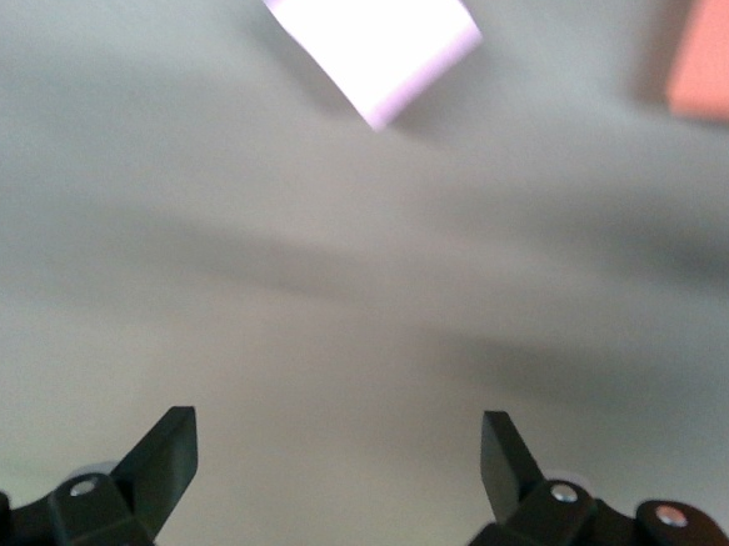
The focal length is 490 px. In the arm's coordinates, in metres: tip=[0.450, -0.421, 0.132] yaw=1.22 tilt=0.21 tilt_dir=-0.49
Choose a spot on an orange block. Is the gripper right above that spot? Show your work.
Orange block: at (718, 83)
Going straight down, the gripper lands at: (359, 287)
Gap right in the picture ≈ 0.166 m
Gap up in the picture ≈ 0.113 m
Picture right, in the arm's axes = (cos(yaw), sin(yaw)) = (cos(1.22), sin(1.22)) = (0.344, 0.939)
Picture up, in the arm's axes = (-sin(yaw), cos(yaw)) = (-0.939, 0.344)
Move = gap right * picture right + gap up * picture up = 0.166 * (0.344, 0.939) + 0.113 * (-0.939, 0.344) = (-0.049, 0.195) m
New position = tip + move = (0.450, -0.421) + (-0.049, 0.195) = (0.401, -0.226) m
Distance to move = sqrt((-0.049)^2 + 0.195^2) = 0.201 m
Lined up (within 0.02 m)? 0.201 >= 0.02, so no
